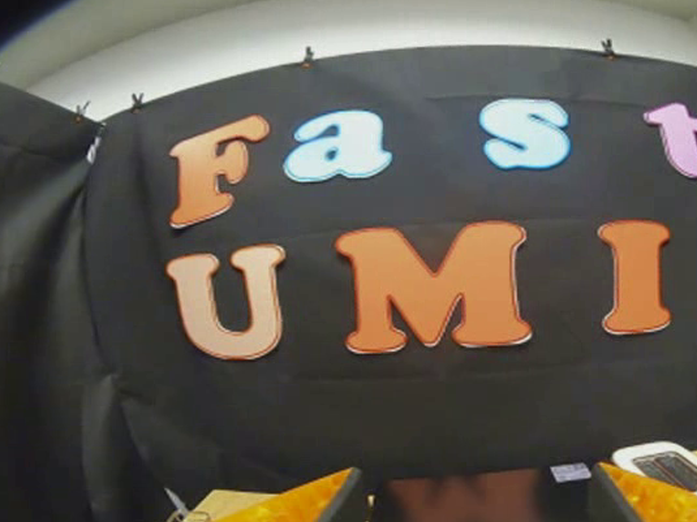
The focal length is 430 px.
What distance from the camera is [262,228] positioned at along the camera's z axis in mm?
981

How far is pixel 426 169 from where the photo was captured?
2.955 feet

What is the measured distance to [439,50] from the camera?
947mm

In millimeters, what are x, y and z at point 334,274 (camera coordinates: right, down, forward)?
(-32, 31, 926)

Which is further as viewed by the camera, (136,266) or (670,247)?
(136,266)

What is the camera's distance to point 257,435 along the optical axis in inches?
37.27

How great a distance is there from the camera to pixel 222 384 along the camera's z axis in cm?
97.4

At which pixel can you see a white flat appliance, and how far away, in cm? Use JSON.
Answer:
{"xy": [671, 469], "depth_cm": 47.6}

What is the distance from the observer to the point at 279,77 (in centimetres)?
102.0

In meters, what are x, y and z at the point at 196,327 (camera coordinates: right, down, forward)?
(-0.388, 0.168, 1.008)

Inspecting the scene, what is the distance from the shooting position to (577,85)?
84.7 centimetres

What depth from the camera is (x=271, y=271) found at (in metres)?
0.961

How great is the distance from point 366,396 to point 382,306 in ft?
0.750

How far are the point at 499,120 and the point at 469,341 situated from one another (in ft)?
1.875

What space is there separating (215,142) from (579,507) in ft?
3.787

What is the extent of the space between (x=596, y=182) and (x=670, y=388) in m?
0.575

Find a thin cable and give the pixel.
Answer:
(185, 516)
